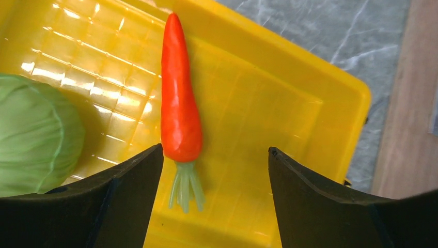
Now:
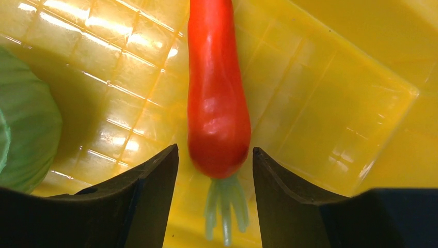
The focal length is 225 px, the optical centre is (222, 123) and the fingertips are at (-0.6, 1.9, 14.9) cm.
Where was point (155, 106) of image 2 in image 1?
[144, 125]
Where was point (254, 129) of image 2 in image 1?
[213, 135]
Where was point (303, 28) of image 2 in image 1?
[238, 67]
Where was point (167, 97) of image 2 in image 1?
[152, 118]
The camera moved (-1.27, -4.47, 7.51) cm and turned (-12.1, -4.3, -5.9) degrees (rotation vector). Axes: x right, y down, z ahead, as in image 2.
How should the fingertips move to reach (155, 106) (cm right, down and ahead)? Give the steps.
In image 1: (144, 125)
Lens distortion: small
With the camera's turn undone = (144, 125) rotated by (12.1, 4.3, 5.9) degrees = (164, 70)
Disparity in y = 70 - 106 = -36 px
Pixels from centre = 70 - 123 = -53 px
Depth = (focal length * move down - pixels from centre * move ahead) / disparity = (225 * (-4.47) - (-53) * 7.51) / (-36) = (-1005.75 - (-398.03)) / (-36) = -607.72 / (-36) = 16.9 cm
Right of the camera = (x - centre x) * depth / focal length = (155 - 222) * 16.9 / 225 = -5.0 cm
Down from the camera = (y - centre y) * depth / focal length = (106 - 123) * 16.9 / 225 = -1.3 cm
Offset = (right, down, depth) - fingertips = (-5.0, -1.3, 16.9) - (-0.6, 1.9, 14.9) = (-4.4, -3.2, 2.0) cm
If I closed now, would that point be between the fingertips? no
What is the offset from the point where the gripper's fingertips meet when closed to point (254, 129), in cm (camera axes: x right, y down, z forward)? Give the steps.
In image 1: (213, 135)
Lens distortion: small
With the camera's turn undone = (213, 135) rotated by (12.1, 4.3, 5.9) degrees = (231, 87)
Disparity in y = 87 - 129 = -42 px
Pixels from centre = 87 - 123 = -36 px
Depth = (focal length * move down - pixels from centre * move ahead) / disparity = (225 * (-4.47) - (-36) * 7.51) / (-42) = (-1005.75 - (-270.36)) / (-42) = -735.39 / (-42) = 17.5 cm
Right of the camera = (x - centre x) * depth / focal length = (254 - 222) * 17.5 / 225 = 2.5 cm
Down from the camera = (y - centre y) * depth / focal length = (129 - 123) * 17.5 / 225 = 0.5 cm
Offset = (right, down, depth) - fingertips = (2.5, 0.5, 17.5) - (-0.6, 1.9, 14.9) = (3.1, -1.4, 2.6) cm
If I closed now, would that point be between the fingertips? no
